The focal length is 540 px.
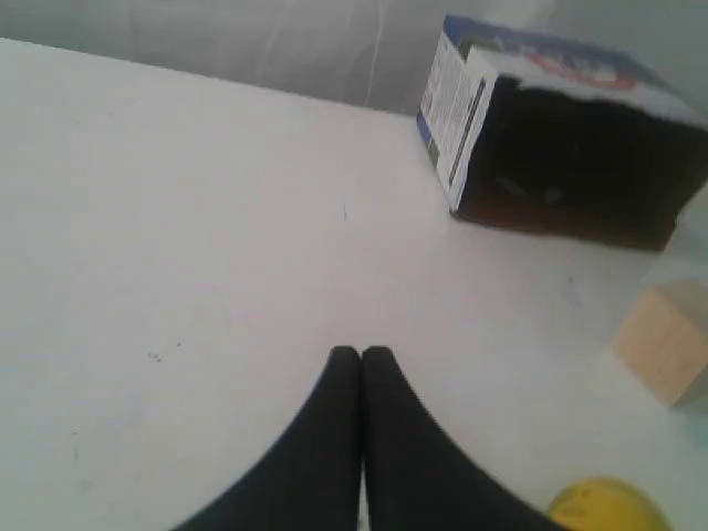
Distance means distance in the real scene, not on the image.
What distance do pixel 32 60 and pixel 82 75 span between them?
2.29 inches

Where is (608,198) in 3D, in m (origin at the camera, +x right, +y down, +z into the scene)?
(0.246, -0.041, 0.526)

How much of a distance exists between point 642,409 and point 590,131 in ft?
0.779

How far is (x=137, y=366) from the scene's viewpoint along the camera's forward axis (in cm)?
30.3

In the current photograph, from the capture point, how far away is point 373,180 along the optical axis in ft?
1.926

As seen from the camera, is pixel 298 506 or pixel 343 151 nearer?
pixel 298 506

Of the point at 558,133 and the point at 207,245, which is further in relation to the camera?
the point at 558,133

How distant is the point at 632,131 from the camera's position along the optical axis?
0.487 meters

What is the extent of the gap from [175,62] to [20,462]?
57.1cm

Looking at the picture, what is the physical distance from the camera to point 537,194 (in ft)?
1.699

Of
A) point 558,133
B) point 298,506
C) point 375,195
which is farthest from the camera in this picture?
point 375,195

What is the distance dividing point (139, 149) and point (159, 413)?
11.74 inches

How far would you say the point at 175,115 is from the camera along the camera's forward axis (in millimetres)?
591

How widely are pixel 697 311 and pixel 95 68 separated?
2.139ft

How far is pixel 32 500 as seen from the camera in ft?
0.760

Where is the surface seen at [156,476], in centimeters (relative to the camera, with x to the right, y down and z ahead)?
(-9.1, 10.9, 25.5)

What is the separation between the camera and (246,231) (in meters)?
0.440

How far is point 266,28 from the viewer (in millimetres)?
691

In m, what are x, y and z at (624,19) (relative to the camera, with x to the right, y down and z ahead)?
(0.352, -0.287, 0.712)

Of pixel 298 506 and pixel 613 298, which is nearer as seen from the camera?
pixel 298 506

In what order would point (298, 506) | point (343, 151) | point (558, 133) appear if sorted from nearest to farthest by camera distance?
point (298, 506), point (558, 133), point (343, 151)

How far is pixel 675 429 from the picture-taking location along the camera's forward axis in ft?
1.247

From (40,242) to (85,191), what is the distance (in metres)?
0.073
